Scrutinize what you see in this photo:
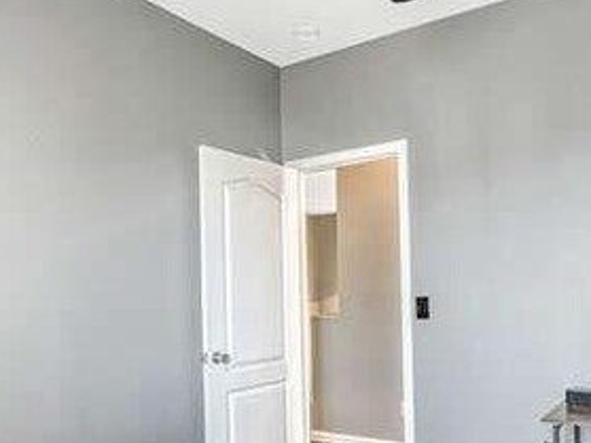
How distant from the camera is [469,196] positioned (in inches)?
116

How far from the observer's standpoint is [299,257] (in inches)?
145

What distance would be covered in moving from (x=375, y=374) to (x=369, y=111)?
7.06ft

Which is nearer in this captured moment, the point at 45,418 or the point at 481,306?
the point at 45,418

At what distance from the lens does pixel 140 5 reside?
3052 millimetres

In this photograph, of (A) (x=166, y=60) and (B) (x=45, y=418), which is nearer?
(B) (x=45, y=418)

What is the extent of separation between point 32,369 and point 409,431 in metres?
1.89

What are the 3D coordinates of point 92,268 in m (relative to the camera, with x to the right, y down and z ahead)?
(-0.89, 0.22, 2.67)

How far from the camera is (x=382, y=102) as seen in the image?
334 cm

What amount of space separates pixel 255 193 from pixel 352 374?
1.96 m

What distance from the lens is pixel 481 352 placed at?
2.82 meters

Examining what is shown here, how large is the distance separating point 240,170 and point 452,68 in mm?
1277

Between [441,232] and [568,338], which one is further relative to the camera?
[441,232]

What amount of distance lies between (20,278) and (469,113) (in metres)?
2.23

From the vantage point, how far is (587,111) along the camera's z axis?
2637mm

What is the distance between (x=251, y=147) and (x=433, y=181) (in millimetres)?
1135

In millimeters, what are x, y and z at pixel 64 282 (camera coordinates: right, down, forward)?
(-962, 278, 2553)

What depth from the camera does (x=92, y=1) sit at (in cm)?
284

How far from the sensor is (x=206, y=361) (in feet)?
10.0

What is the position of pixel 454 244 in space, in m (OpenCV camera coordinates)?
(0.86, 0.13, 2.97)

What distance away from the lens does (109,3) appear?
2907 millimetres
